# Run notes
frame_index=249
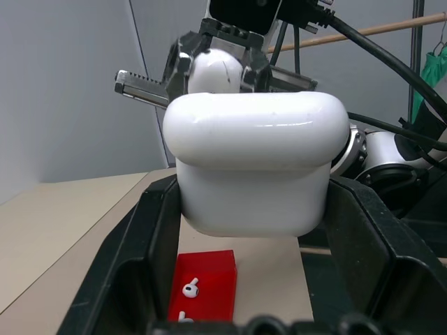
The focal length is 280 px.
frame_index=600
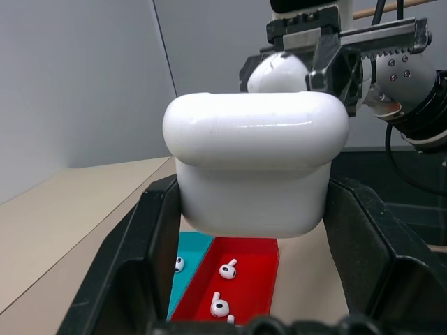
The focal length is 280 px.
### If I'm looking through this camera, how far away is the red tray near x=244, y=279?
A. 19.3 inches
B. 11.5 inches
B

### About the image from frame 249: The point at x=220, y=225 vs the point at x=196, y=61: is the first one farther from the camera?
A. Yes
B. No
B

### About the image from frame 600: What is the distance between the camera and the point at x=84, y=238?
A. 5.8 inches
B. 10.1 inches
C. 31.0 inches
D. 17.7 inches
D

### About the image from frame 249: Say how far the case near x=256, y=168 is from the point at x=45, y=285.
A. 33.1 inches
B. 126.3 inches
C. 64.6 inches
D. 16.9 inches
D

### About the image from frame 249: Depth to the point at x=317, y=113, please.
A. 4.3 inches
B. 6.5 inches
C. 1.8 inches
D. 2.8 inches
D

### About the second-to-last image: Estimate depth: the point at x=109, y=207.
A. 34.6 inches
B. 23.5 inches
B

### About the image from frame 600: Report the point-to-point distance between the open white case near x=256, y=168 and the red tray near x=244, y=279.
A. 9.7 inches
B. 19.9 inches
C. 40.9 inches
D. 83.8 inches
A

